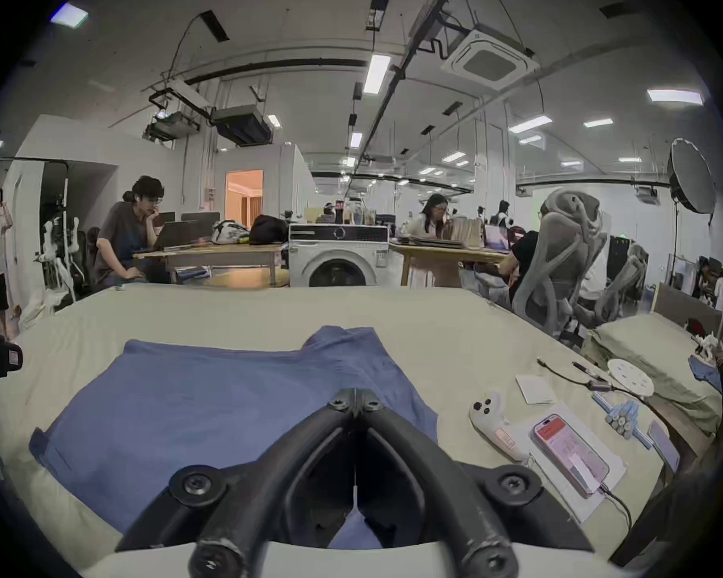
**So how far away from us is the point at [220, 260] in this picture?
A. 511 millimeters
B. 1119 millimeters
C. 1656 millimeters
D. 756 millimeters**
B

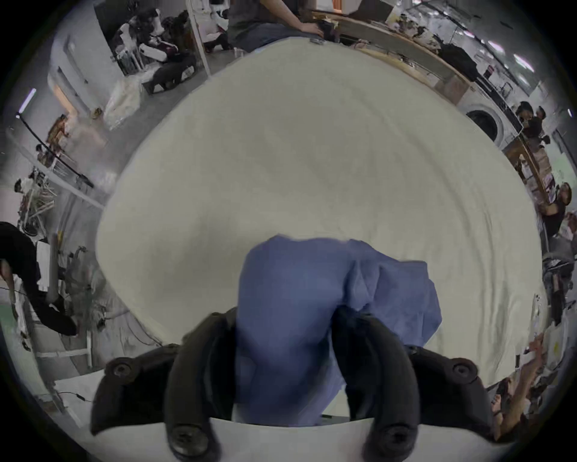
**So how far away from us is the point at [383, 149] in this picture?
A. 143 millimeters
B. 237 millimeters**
B

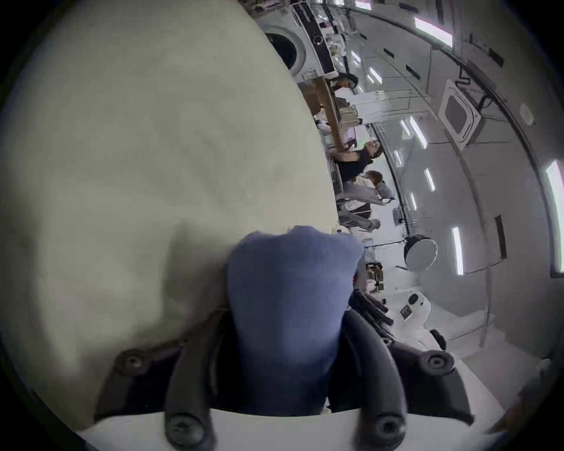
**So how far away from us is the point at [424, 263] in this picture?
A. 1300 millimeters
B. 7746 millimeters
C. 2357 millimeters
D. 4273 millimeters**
C

